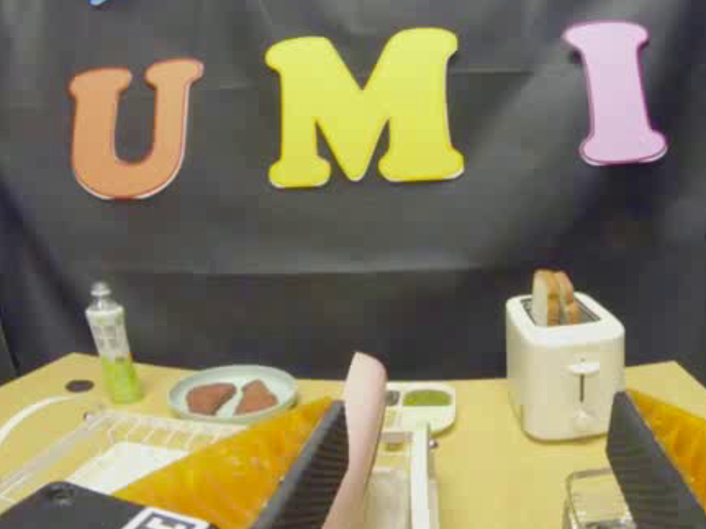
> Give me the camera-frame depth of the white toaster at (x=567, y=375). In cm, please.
Around 55.9 centimeters
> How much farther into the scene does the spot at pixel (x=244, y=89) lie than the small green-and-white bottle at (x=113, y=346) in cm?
Around 18.5 centimeters
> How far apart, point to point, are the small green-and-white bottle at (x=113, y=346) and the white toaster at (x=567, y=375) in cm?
Around 64.7 centimeters
